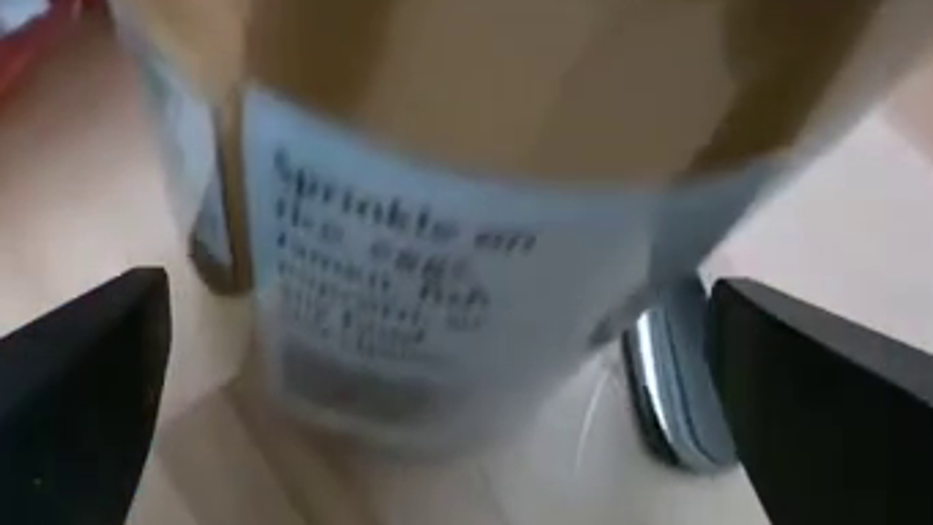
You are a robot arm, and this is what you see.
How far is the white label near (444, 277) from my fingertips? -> approx 46 millimeters
